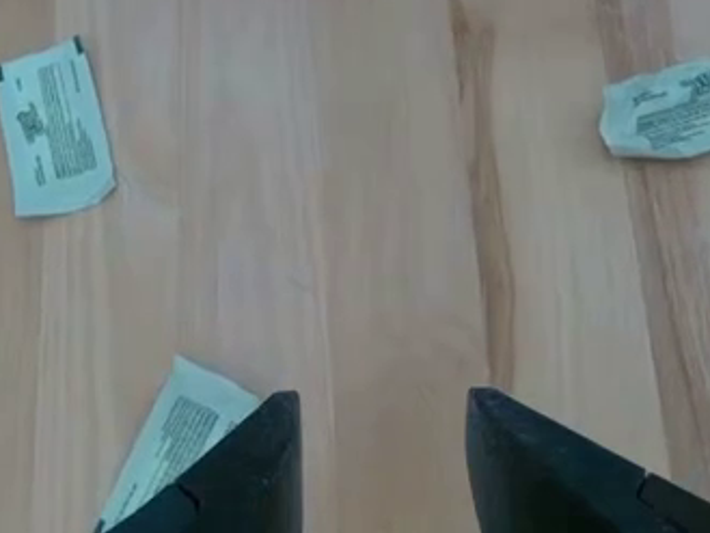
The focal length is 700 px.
the point at x=562, y=475 or the point at x=76, y=516 in front = point at x=562, y=475
distance camera to the point at x=35, y=415 (metres) = 0.207
lens-to-point at x=262, y=503 distance (metres) = 0.070
distance from camera to the point at x=3, y=57 (metres) = 0.242
viewer distance to the point at x=501, y=290 (metres) = 0.211
